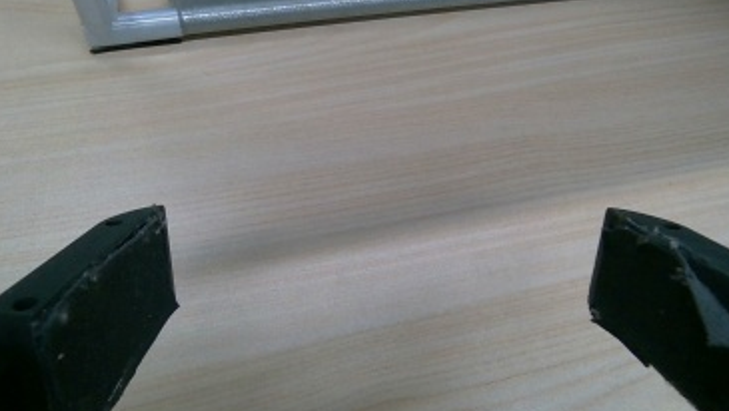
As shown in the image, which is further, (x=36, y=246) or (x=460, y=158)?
(x=460, y=158)

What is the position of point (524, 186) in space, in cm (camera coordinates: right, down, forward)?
(5.9, -0.7, 16.5)

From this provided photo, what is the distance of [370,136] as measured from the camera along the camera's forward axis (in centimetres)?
16.6

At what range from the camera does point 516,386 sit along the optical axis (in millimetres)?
130

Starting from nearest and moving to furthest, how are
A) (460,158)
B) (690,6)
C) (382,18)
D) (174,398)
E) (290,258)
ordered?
(174,398)
(290,258)
(460,158)
(382,18)
(690,6)

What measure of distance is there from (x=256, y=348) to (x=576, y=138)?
5.78 inches

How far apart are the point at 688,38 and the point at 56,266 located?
27.7cm

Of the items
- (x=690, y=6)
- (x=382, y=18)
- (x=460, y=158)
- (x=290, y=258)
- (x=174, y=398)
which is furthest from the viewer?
(x=690, y=6)

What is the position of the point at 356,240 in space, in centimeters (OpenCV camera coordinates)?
(-0.3, 1.2, 14.5)

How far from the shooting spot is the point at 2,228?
0.423ft

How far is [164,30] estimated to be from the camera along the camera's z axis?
0.550ft

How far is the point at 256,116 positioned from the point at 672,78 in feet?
0.623

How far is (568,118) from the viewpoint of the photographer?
185 mm

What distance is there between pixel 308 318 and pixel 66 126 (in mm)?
111

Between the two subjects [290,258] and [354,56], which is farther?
[354,56]

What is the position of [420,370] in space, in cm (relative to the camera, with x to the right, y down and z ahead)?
(1.6, 4.8, 12.8)

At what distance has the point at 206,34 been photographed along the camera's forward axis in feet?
0.587

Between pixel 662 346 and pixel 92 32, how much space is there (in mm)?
198

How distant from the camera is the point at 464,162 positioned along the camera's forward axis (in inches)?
6.55

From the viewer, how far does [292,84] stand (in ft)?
0.566

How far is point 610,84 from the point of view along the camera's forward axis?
0.651 feet

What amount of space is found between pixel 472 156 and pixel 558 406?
8.8 cm

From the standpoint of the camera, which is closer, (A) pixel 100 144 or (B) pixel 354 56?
(A) pixel 100 144
